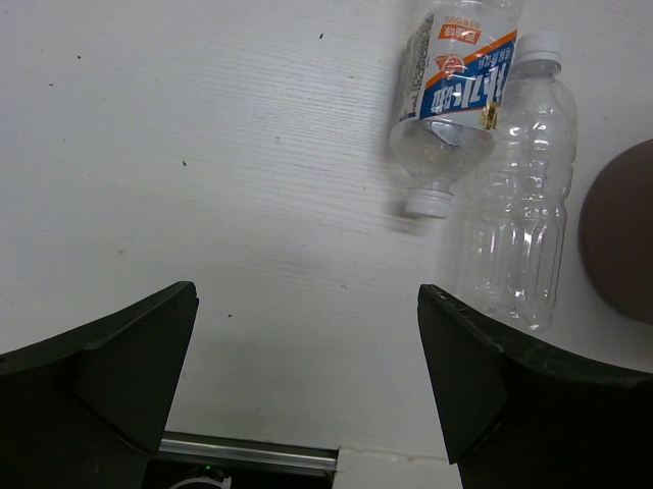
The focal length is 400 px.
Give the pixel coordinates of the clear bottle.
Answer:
(520, 204)

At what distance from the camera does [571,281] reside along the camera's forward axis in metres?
0.333

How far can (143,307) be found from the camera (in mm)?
114

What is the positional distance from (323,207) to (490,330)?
22.4 cm

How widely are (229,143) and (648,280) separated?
315mm

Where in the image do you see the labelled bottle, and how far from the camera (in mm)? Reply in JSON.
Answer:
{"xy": [455, 97], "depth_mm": 249}

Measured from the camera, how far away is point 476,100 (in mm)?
250

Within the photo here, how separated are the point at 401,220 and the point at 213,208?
0.146 metres

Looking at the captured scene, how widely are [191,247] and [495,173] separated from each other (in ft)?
0.744

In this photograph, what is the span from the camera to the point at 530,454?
7.1cm

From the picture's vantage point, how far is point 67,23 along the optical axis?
0.938ft

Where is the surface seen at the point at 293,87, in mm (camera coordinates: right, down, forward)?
(-19, -122, 302)

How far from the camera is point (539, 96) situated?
0.884 feet

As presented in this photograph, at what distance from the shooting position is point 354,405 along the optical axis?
1.064 ft

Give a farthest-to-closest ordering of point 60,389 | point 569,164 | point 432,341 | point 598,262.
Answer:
point 598,262, point 569,164, point 432,341, point 60,389

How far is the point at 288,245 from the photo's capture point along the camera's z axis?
12.22 inches

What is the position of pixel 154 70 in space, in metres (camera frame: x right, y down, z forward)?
(-0.121, -0.131, 0.293)

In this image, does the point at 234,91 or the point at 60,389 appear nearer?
the point at 60,389

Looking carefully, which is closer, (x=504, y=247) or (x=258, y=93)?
(x=504, y=247)
